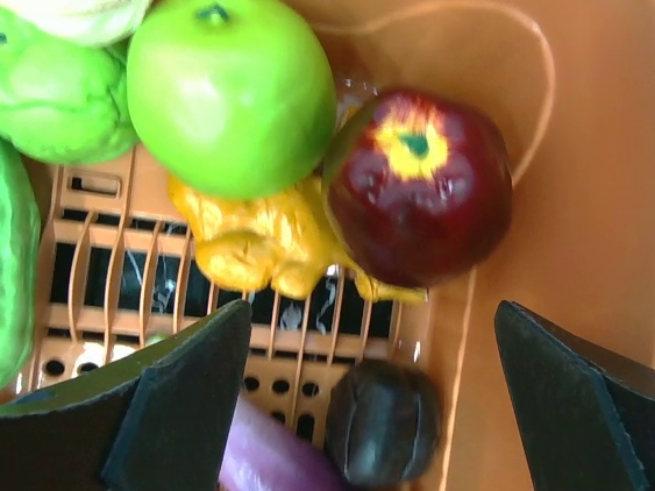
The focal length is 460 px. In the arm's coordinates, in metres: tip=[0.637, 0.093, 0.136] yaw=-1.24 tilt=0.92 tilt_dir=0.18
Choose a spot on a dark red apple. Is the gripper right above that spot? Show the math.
Dark red apple: at (417, 186)
Going straight down, the gripper lands at: (341, 295)
Error right in the image ≈ 0.013 m
Error up in the image ≈ 0.039 m
Image right, in the arm's axes = (cos(yaw), sin(yaw)) = (cos(-1.24), sin(-1.24)) = (0.325, -0.946)
Image up, in the arm's axes = (-sin(yaw), cos(yaw)) = (0.946, 0.325)
Move = error right × image right + error up × image up = 0.013 × (0.325, -0.946) + 0.039 × (0.946, 0.325) = (0.041, 0.000) m
Target = tip + move = (0.637, 0.093) + (0.041, 0.000) = (0.678, 0.093) m
Length of the move = √(0.041² + 0.000²) = 0.041 m
Lined up (within 0.02 m)? 0.041 ≥ 0.02, so no
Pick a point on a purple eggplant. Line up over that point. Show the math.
Purple eggplant: at (279, 481)
Going straight down, the gripper lands at: (341, 295)
Error right in the image ≈ -0.031 m
Error up in the image ≈ -0.079 m
Image right, in the arm's axes = (cos(yaw), sin(yaw)) = (cos(-1.24), sin(-1.24)) = (0.325, -0.946)
Image up, in the arm's axes = (-sin(yaw), cos(yaw)) = (0.946, 0.325)
Move = error right × image right + error up × image up = -0.031 × (0.325, -0.946) + (-0.079) × (0.946, 0.325) = (-0.085, 0.004) m
Target = tip + move = (0.637, 0.093) + (-0.085, 0.004) = (0.552, 0.097) m
Length of the move = √((-0.085)² + 0.004²) = 0.085 m
Already lined up (within 0.02 m)? 0.085 ≥ 0.02, so no
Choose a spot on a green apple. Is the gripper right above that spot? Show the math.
Green apple: at (230, 87)
Going straight down, the gripper lands at: (341, 295)
Error right in the image ≈ -0.046 m
Error up in the image ≈ 0.077 m
Image right, in the arm's axes = (cos(yaw), sin(yaw)) = (cos(-1.24), sin(-1.24)) = (0.325, -0.946)
Image up, in the arm's axes = (-sin(yaw), cos(yaw)) = (0.946, 0.325)
Move = error right × image right + error up × image up = -0.046 × (0.325, -0.946) + 0.077 × (0.946, 0.325) = (0.058, 0.069) m
Target = tip + move = (0.637, 0.093) + (0.058, 0.069) = (0.695, 0.162) m
Length of the move = √(0.058² + 0.069²) = 0.090 m
Lined up (within 0.02 m)? 0.090 ≥ 0.02, so no
